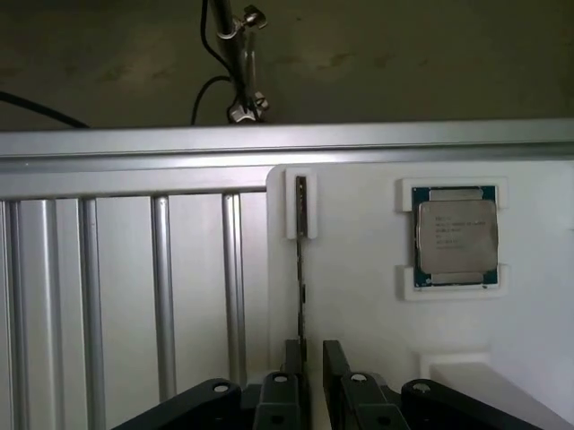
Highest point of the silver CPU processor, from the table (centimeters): 2.3
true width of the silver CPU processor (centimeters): 4.3
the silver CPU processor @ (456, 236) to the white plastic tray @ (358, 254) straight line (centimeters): 5.1
